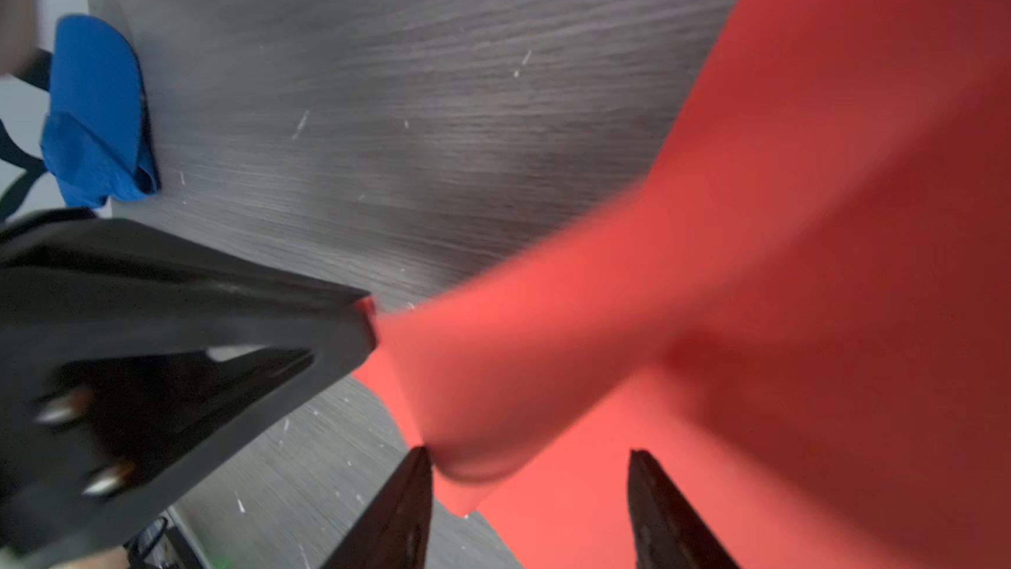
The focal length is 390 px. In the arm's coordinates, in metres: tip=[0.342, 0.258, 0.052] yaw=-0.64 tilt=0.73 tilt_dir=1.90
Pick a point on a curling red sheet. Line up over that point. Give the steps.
Curling red sheet: pixel (825, 317)
Going straight down, the gripper lands at: (594, 409)
Error right in the image ≈ 0.057 m
Error up in the image ≈ 0.035 m
Image right, in the arm's axes = (cos(yaw), sin(yaw)) = (cos(-0.64), sin(-0.64)) = (0.802, -0.597)
Image up, in the arm's axes = (-sin(yaw), cos(yaw)) = (0.597, 0.802)
Move = error right × image right + error up × image up = 0.057 × (0.802, -0.597) + 0.035 × (0.597, 0.802) = (0.067, -0.006) m
New position = tip + move = (0.342, 0.258) + (0.067, -0.006) = (0.409, 0.252) m
Length of the move = √(0.067² + (-0.006)²) = 0.067 m
Already lined up (within 0.02 m)? 0.067 ≥ 0.02, so no
